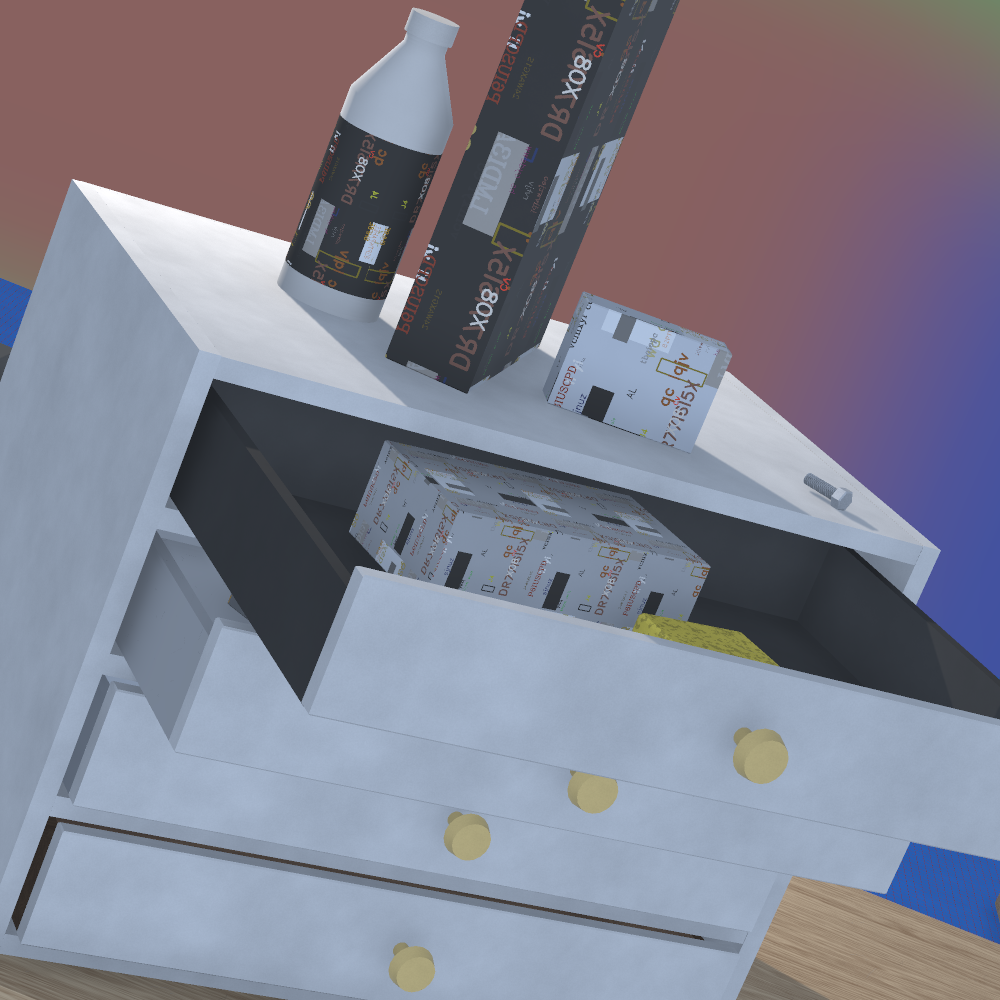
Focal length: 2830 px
What's the depth of the surface at (735, 860) in this frame? (Unit: meters) 1.61
What's the depth of the box at pixel (636, 372) in this frame? (Unit: meters) 1.69
What's the depth of the bolt at pixel (830, 492) in this frame? (Unit: meters) 1.72
What's the depth of the bottle at pixel (374, 177) in this frame? (Unit: meters) 1.67
